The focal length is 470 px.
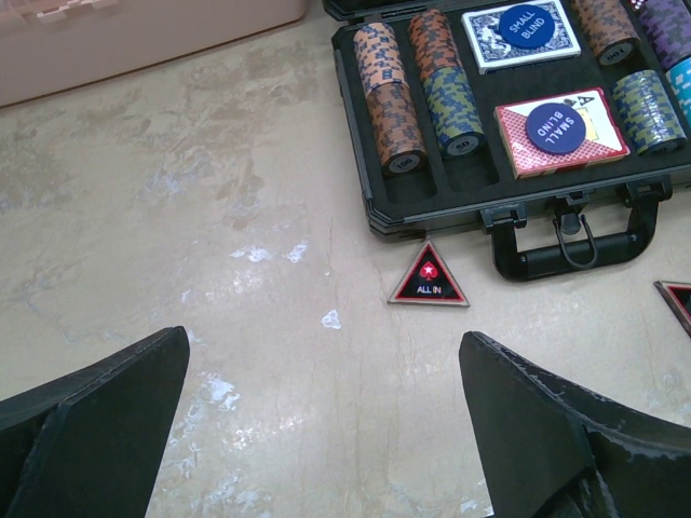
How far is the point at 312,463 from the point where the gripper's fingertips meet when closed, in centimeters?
26.1

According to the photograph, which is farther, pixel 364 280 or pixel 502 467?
pixel 364 280

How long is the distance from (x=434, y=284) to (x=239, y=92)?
28.4 cm

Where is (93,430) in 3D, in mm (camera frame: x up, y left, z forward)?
(-34, 50, 91)

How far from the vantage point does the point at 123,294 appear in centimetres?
42.2

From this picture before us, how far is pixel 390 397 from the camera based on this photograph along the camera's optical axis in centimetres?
38.1

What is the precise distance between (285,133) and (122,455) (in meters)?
0.401

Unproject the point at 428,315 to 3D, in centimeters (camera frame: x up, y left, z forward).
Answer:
(-4.9, -7.1, 40.0)

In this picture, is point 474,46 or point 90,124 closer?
point 474,46

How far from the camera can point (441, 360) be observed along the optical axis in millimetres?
388

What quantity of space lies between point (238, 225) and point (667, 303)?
384mm

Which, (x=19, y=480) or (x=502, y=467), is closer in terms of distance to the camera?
(x=19, y=480)

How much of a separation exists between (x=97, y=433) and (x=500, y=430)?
0.088m

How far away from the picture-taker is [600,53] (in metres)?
0.409

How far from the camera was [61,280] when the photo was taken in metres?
0.430

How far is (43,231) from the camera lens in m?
0.447

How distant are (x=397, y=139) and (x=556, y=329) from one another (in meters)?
0.207

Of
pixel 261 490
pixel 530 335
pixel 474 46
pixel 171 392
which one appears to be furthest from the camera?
pixel 474 46

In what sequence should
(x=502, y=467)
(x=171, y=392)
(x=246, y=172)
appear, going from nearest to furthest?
(x=502, y=467) < (x=171, y=392) < (x=246, y=172)

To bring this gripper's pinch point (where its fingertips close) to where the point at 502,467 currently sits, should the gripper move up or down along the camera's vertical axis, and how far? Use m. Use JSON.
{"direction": "down", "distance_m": 0.023}

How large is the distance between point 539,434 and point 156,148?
1.534 ft

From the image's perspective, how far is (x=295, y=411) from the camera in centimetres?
38.2

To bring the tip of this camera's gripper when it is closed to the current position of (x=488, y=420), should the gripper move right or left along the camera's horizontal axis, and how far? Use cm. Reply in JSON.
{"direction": "right", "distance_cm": 4.4}

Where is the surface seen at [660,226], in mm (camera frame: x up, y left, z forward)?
(29, -282, 413)

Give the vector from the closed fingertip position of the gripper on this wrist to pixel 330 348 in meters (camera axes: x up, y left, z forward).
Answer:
(-0.051, 0.005, 0.249)

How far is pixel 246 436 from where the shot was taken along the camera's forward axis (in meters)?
0.378

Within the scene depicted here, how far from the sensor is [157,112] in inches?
19.03
